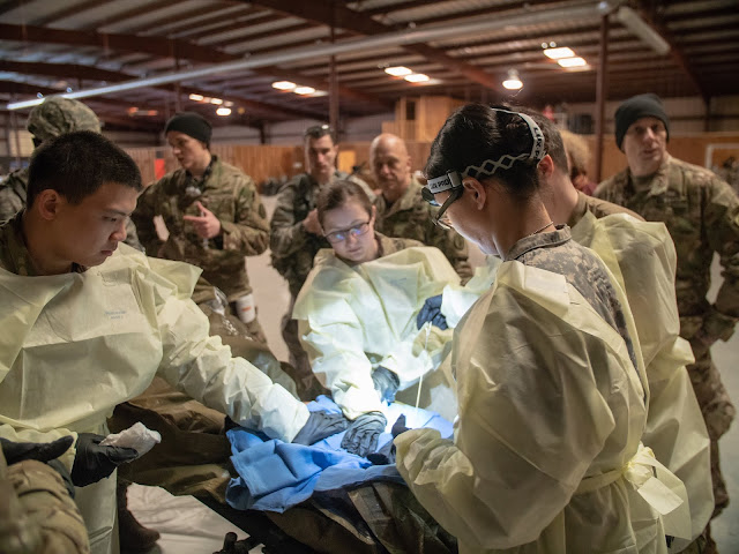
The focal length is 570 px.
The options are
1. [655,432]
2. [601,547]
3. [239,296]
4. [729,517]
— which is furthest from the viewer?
[239,296]

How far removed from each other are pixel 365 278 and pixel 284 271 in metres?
0.99

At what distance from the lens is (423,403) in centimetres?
203

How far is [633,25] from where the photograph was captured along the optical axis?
479 centimetres

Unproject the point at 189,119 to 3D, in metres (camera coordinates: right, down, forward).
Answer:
(-0.96, -0.84, 3.03)

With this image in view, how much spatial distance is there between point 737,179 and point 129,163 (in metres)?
6.40

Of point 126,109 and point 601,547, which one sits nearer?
point 601,547

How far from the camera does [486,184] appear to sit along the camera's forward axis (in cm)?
101

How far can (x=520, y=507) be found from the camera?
35.6 inches

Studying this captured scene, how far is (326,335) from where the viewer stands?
6.60ft

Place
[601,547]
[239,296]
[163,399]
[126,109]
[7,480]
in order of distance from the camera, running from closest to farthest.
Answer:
[7,480] → [601,547] → [163,399] → [239,296] → [126,109]

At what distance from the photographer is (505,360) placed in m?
0.89

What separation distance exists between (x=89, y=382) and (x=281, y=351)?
356cm

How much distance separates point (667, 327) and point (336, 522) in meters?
0.93

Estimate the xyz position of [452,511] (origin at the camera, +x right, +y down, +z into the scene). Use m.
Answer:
(0.14, 0.41, 0.98)

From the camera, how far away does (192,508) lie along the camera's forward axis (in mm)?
2609

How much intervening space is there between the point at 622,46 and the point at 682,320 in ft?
20.0

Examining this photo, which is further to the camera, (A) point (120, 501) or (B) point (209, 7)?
(B) point (209, 7)

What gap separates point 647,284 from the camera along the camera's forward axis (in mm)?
1412

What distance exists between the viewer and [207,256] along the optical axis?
3.02 meters

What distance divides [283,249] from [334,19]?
4.67 meters

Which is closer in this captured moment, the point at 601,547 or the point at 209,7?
the point at 601,547

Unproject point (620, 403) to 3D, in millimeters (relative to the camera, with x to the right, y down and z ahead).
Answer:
(420, 212, 947)
